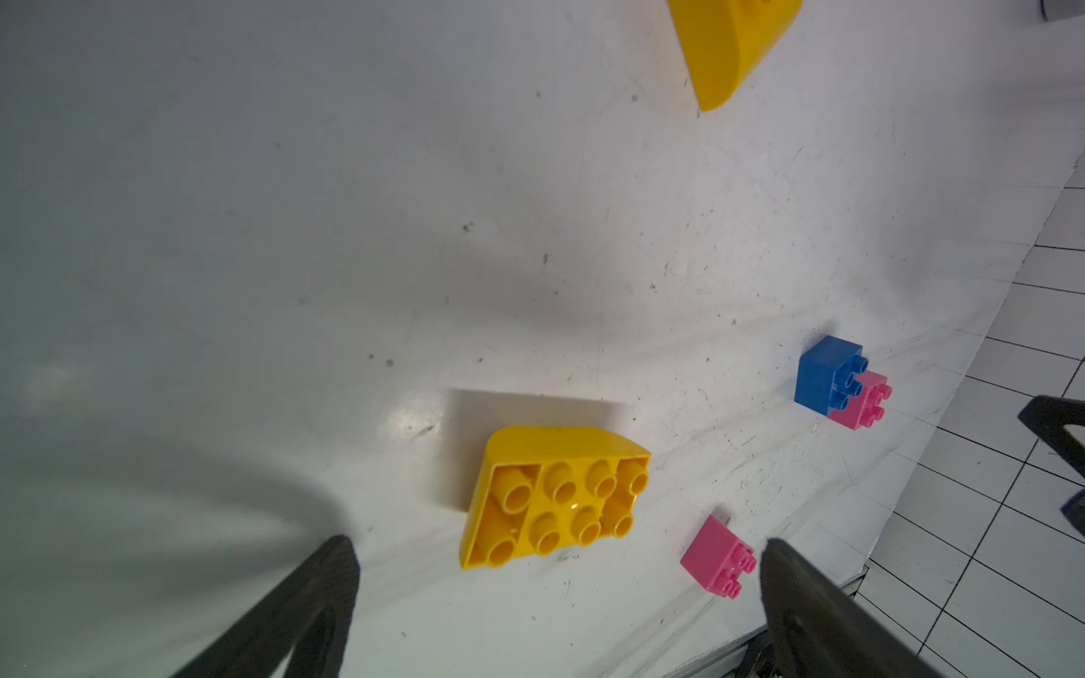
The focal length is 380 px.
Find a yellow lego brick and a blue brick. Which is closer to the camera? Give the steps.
Yellow lego brick: pixel (559, 486), depth ~ 12.0 cm
Blue brick: pixel (827, 387), depth ~ 21.9 cm
Compare the depths: 12.0 < 21.9
Closer: yellow lego brick
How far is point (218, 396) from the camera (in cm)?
7.7
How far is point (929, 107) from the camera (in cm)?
21.0
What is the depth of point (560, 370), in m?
0.127
